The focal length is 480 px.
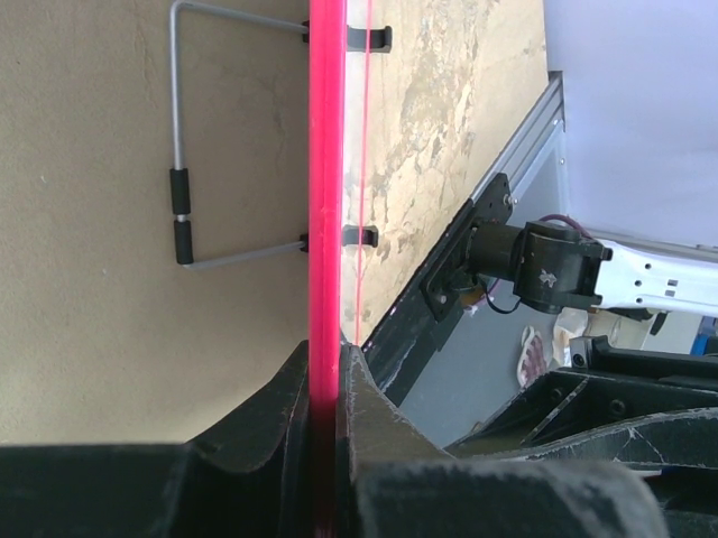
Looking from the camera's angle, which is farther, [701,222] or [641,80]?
[701,222]

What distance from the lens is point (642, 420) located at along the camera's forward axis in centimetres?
16.7

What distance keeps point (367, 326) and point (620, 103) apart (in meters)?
0.49

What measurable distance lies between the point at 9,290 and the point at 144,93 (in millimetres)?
122

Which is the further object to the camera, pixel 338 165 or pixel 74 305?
pixel 74 305

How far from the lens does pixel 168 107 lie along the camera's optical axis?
27.0cm

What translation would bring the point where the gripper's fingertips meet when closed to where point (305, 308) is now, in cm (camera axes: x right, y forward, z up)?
(-3.5, 24.9, -0.7)

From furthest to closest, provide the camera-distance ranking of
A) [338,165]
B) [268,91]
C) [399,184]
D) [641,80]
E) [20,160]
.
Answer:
[641,80]
[399,184]
[268,91]
[20,160]
[338,165]

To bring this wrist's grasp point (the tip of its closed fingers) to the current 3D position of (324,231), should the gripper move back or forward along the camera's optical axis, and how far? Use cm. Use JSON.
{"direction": "back", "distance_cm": 5.9}

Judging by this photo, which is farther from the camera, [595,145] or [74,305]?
[595,145]

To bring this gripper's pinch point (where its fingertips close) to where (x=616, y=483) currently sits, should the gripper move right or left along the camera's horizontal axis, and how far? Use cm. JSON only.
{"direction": "right", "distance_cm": 2.7}

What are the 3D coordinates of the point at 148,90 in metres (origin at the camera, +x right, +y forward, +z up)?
(-0.114, 0.260, 0.097)

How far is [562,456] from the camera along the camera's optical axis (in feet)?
0.55

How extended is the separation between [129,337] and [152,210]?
0.08 meters

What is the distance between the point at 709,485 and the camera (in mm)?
167

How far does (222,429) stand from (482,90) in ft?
1.75

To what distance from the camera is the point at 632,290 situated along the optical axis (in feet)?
1.53

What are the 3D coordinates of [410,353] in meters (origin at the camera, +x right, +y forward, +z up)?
(0.057, 0.539, -0.095)

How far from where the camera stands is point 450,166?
20.51 inches

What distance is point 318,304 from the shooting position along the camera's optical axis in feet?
0.30

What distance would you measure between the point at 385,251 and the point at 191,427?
0.767ft

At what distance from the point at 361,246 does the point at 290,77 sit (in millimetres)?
161

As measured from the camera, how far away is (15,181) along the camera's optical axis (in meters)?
0.22

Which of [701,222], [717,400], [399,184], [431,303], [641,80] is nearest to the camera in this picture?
[717,400]

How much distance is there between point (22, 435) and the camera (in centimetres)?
25.1

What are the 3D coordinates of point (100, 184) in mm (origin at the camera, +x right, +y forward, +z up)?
(-136, 252, 45)

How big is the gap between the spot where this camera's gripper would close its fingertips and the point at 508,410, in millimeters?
106
